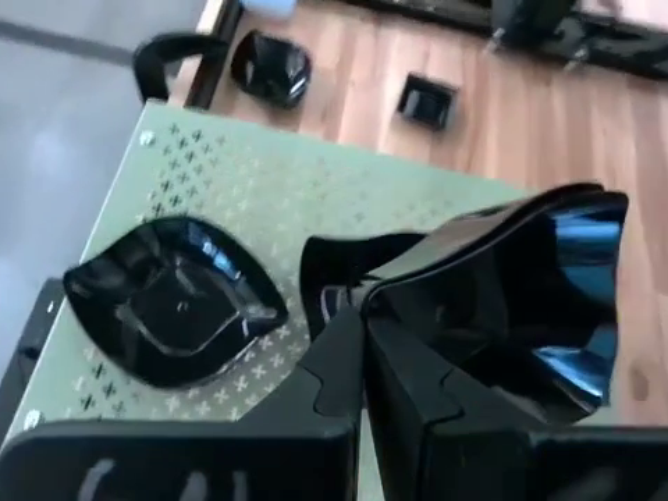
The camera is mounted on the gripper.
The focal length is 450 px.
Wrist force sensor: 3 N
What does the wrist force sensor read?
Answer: The wrist force sensor reads 3 N.
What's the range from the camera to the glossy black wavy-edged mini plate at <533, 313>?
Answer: 133 mm.
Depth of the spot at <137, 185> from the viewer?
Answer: 268 mm.
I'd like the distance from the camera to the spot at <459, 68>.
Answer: 553 mm.
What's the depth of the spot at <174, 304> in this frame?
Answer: 228 mm.
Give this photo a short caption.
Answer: Gripper at work among glossy black dishes
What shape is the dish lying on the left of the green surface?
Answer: Rounded square with pointed corners
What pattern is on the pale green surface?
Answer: It has rows of small cross-shaped marks, some dark and some pale.
